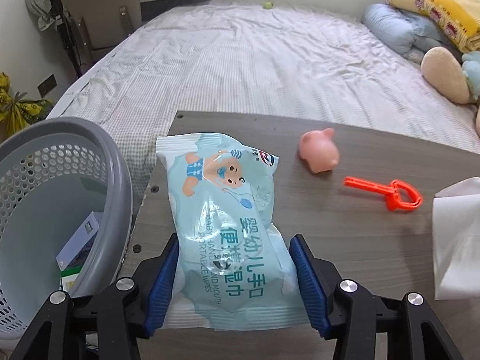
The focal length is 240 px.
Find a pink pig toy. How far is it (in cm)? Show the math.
Pixel: (317, 149)
Endpoints: (313, 130), (323, 171)
Span in pixels = sqrt((323 - 313)^2 + (171 - 130)^2) = 42 px
Actual span: about 4.0 cm
Depth = focal length * actual span / span in pixels = 240 * 4.0 / 42 = 22.9 cm
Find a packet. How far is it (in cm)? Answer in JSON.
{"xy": [235, 279], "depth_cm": 9.0}
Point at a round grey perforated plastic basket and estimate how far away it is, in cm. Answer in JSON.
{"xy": [60, 170], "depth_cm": 27.6}
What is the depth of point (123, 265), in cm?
16.3
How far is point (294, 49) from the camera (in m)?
0.663
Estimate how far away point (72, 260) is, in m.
0.316
